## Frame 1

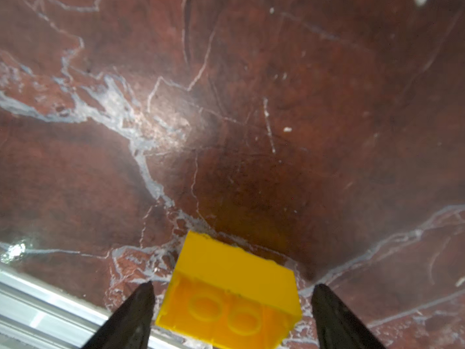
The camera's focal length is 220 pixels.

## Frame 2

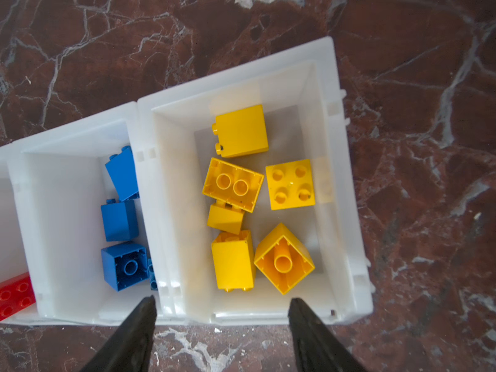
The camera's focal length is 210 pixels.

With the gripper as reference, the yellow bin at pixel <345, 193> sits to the right.
